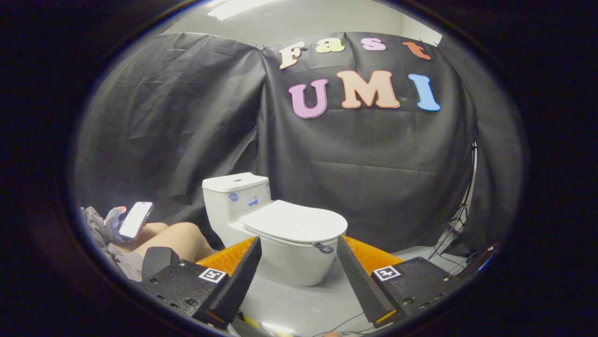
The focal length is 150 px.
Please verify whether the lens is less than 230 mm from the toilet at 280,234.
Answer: no
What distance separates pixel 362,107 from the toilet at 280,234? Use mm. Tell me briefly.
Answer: Somewhere around 855 mm.
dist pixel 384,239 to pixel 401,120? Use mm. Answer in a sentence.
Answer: That's roughly 828 mm.
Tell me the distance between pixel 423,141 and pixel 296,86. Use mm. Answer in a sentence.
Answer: The distance is about 926 mm.
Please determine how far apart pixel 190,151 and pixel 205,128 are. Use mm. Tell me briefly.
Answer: roughly 195 mm
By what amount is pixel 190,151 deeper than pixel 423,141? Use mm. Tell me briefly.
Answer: Roughly 121 mm farther from the camera.
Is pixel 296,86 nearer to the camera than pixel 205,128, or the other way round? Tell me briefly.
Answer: Looks like pixel 205,128.
